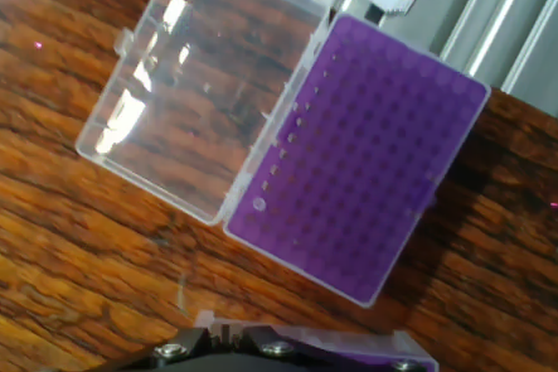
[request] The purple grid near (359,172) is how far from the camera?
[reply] The depth is 10.8 inches.
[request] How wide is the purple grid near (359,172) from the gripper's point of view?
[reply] Something like 3.1 inches.
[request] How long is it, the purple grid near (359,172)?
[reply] Estimated 4.6 inches.
